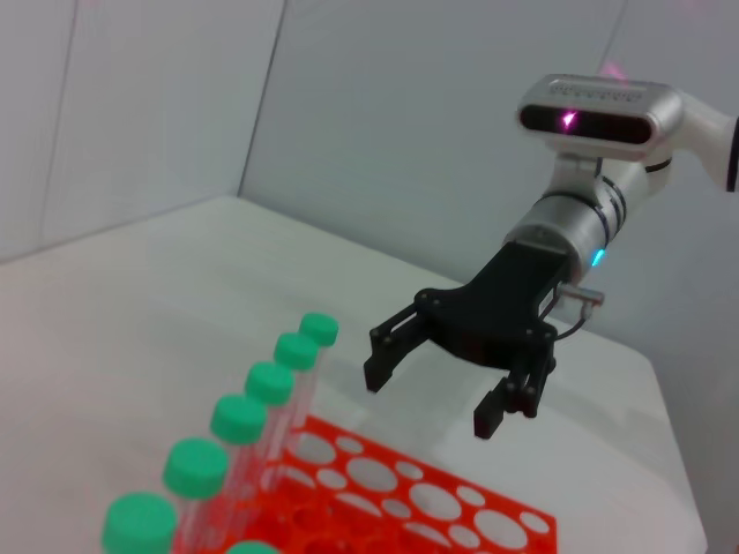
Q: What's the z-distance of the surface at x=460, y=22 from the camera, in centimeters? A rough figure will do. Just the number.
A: 87
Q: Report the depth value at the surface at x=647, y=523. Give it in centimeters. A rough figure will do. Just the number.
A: 52
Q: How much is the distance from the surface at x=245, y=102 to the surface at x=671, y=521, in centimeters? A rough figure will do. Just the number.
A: 67
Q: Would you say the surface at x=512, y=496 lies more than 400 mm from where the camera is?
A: Yep.
